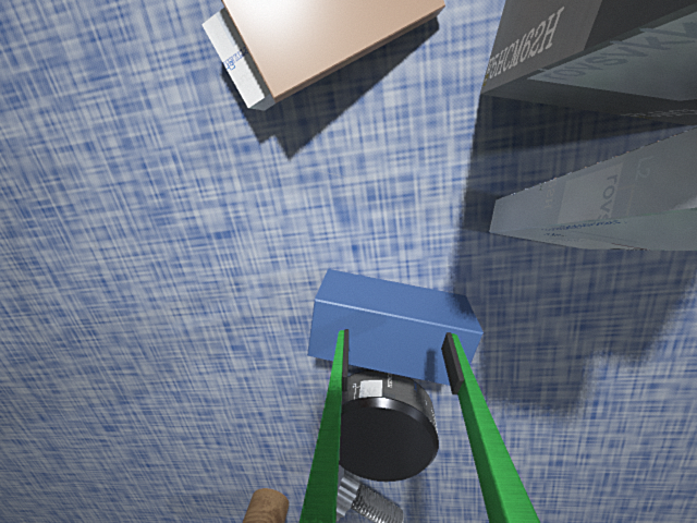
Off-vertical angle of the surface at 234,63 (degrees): 90
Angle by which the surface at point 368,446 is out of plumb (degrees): 90
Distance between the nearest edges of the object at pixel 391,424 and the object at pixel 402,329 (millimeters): 32
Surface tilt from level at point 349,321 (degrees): 0
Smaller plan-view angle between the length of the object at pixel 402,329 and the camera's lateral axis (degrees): 9
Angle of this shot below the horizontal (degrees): 66
